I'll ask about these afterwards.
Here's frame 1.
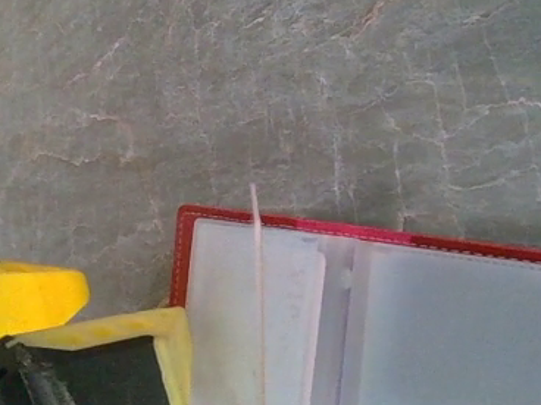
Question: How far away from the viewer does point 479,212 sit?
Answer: 5.9in

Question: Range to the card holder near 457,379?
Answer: 5.8in

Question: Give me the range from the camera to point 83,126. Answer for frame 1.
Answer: 11.4in

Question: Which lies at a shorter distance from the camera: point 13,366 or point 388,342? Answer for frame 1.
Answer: point 13,366

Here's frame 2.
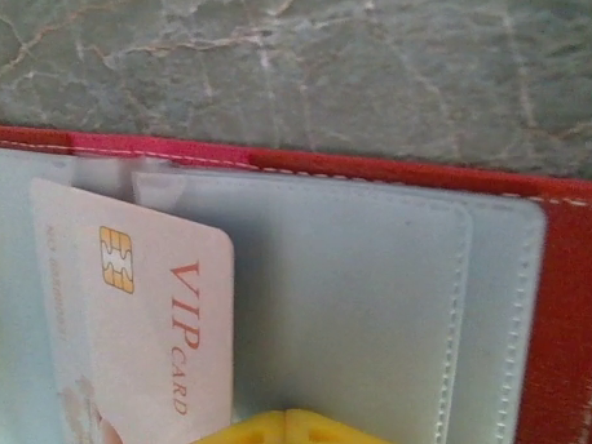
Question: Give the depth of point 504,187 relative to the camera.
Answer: 2.7in

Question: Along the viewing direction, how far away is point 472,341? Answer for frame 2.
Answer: 3.0in

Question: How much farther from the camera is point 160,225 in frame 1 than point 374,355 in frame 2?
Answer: 6.2in

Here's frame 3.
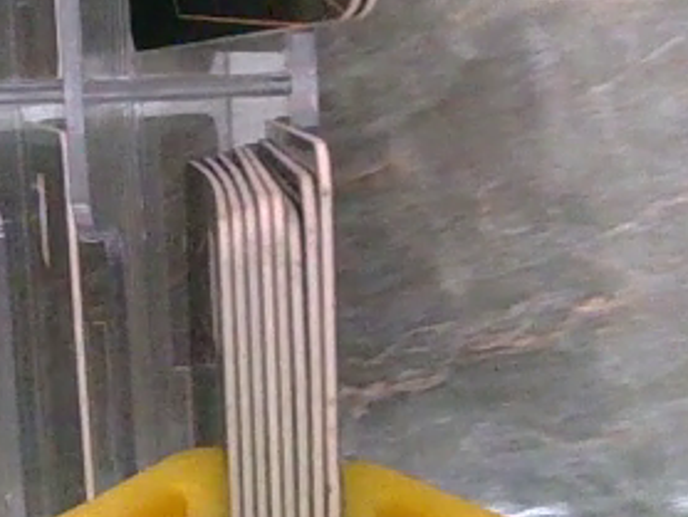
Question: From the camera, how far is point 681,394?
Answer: 7.1in

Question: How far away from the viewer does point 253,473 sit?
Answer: 2.7in

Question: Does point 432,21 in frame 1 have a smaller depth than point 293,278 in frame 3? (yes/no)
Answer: no

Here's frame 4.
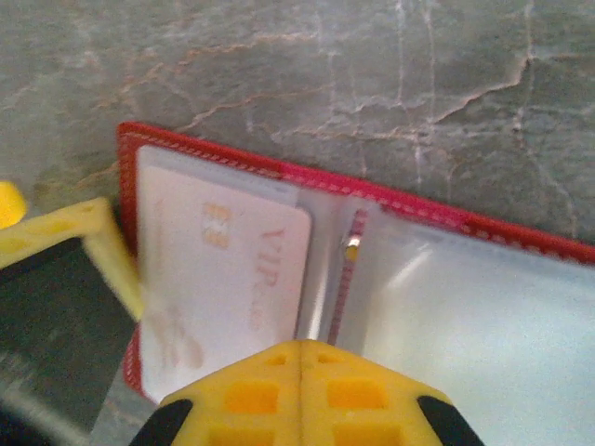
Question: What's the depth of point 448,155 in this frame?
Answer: 2.9in

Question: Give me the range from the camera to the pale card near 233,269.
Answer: 4.1in

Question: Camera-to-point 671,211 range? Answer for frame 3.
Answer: 6.9in

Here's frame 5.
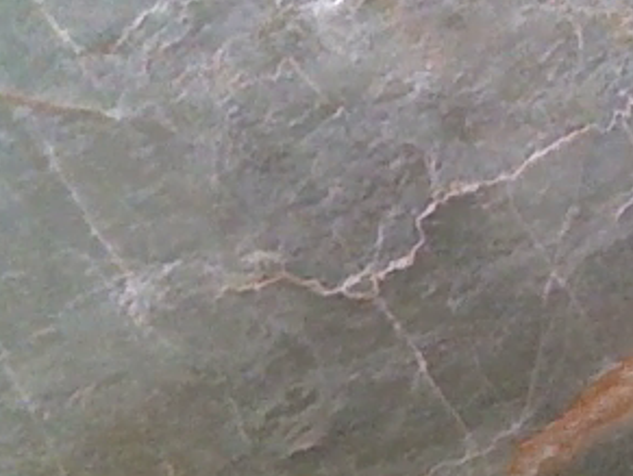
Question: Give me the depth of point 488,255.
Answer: 3.9in

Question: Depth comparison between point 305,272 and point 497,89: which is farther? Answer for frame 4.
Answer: point 305,272

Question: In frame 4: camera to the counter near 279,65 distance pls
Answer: 3.3in

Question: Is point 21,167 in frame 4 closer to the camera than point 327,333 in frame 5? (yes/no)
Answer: no

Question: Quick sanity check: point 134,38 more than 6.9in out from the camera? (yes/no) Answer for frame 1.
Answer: yes

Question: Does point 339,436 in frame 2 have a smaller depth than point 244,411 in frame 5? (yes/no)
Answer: yes

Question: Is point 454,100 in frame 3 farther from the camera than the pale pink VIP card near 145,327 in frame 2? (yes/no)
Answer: yes

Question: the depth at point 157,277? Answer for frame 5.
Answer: 4.0in

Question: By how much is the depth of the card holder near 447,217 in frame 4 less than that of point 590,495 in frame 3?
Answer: 4.3in

